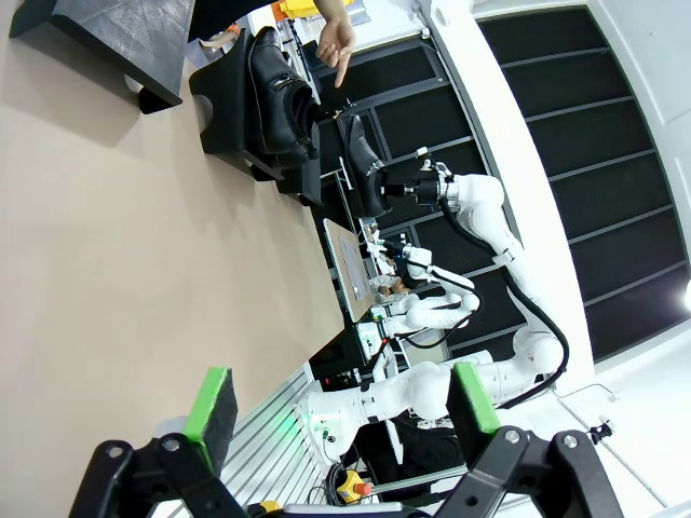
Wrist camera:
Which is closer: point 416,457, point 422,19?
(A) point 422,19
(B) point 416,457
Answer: B
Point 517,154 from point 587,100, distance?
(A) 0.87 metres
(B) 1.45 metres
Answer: B
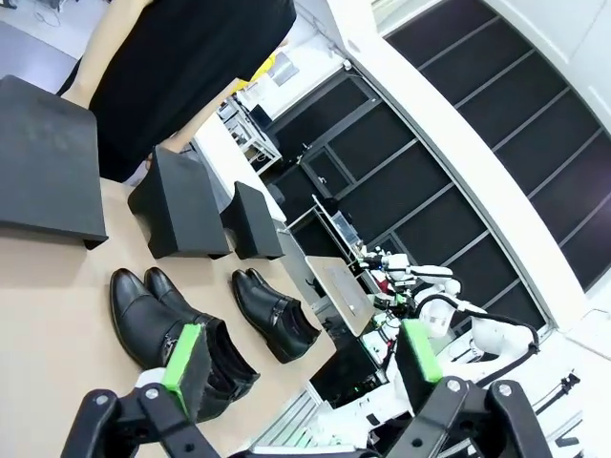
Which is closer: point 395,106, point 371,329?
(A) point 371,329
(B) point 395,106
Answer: A
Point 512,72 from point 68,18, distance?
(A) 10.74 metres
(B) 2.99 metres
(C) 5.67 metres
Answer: C
